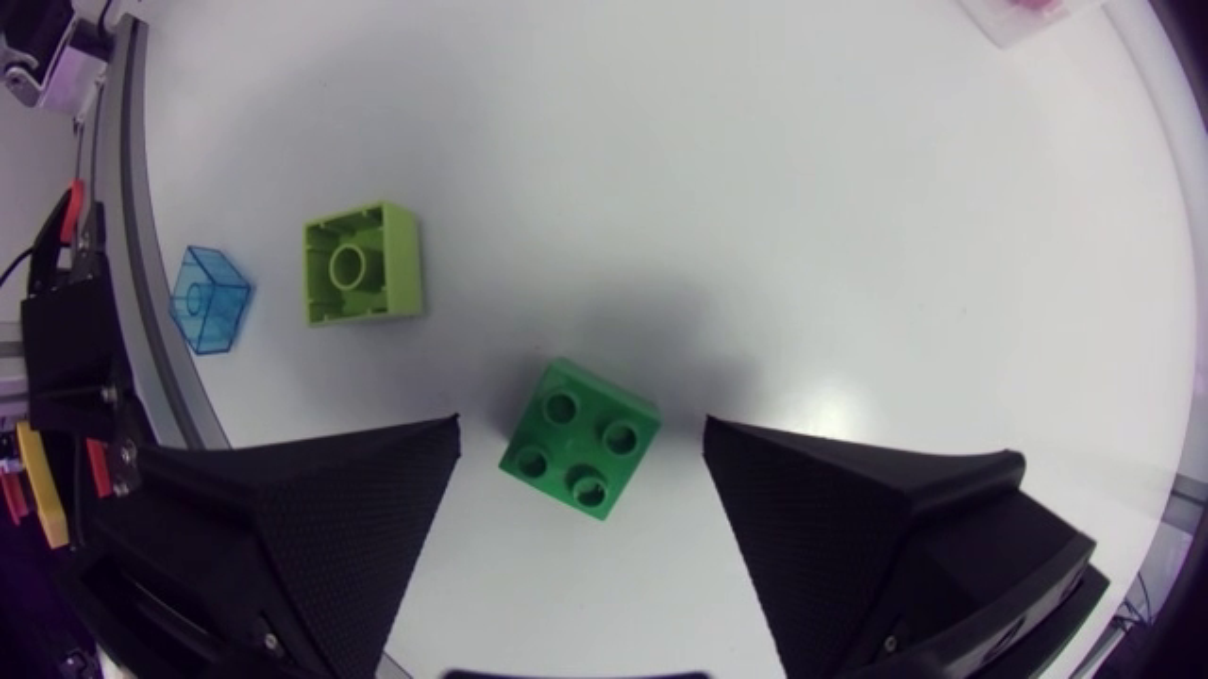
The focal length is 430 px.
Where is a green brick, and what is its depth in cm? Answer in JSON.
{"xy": [589, 425], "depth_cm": 10.4}
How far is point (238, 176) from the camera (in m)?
0.135
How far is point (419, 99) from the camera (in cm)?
12.7
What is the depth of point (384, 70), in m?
0.128
